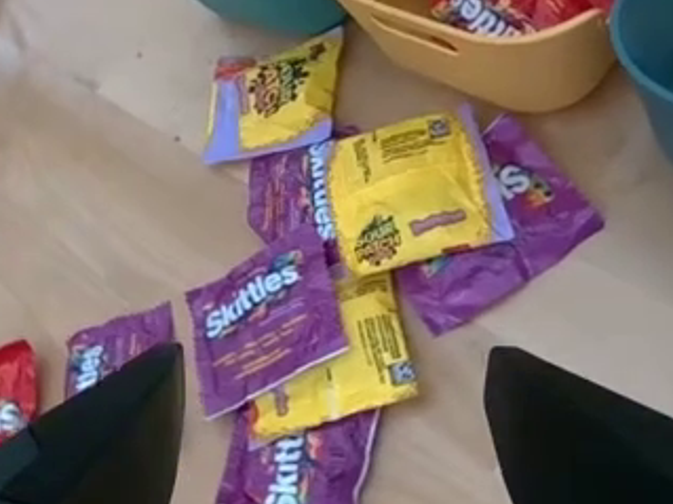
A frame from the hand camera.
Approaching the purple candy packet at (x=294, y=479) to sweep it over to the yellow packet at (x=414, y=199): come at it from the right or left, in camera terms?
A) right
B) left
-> B
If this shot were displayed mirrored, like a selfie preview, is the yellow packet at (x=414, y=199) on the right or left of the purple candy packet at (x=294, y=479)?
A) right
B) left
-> B
